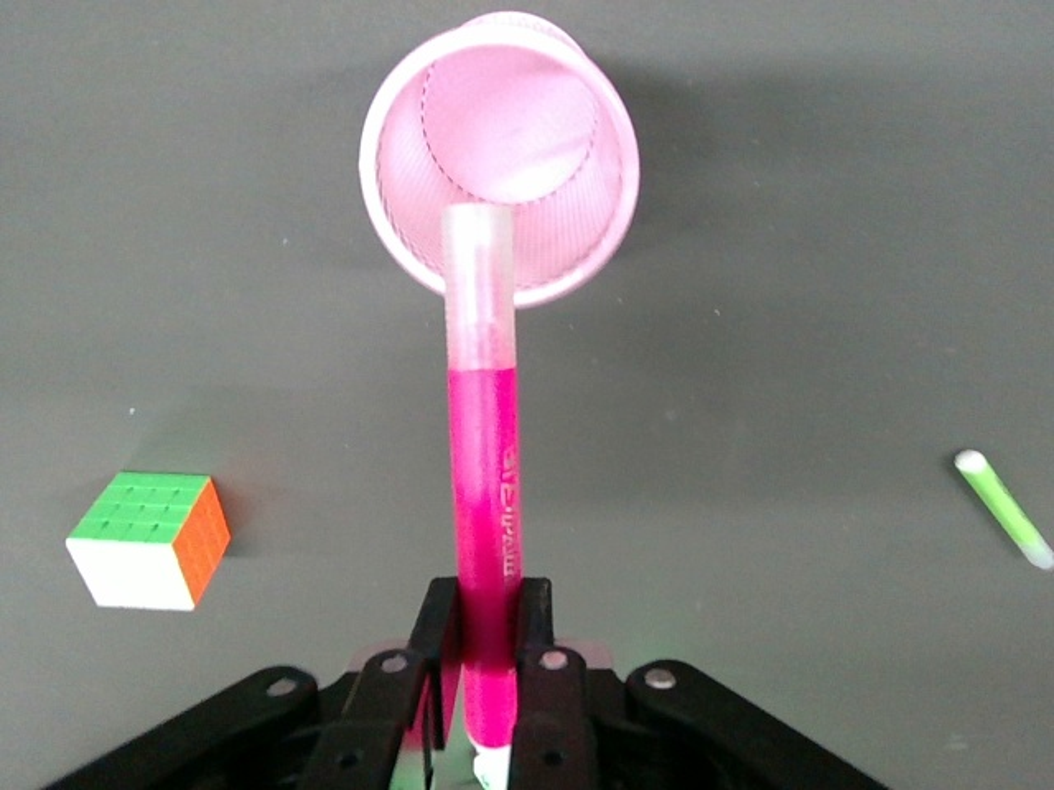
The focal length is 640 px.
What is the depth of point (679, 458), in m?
0.397
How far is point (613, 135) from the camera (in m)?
0.206
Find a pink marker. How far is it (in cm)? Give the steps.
Pixel: (489, 492)
Edge pixels: (454, 484), (519, 482)
Size in pixels = √((519 - 454)² + (484 - 482)²) = 65 px
Real size ≈ 1.5 cm
Depth = focal length × real size / size in pixels = 640 × 1.5 / 65 = 14.8 cm
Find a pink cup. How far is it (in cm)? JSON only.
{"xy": [499, 155], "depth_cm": 28.0}
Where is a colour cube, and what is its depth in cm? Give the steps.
Pixel: (152, 540)
Edge pixels: (145, 610), (150, 473)
Size in pixels = √((150 - 145)² + (610 - 473)²) = 137 px
Real size ≈ 8.4 cm
Depth = focal length × real size / size in pixels = 640 × 8.4 / 137 = 39.2 cm
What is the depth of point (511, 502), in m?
0.144
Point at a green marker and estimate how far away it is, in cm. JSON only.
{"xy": [1000, 506], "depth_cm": 40.1}
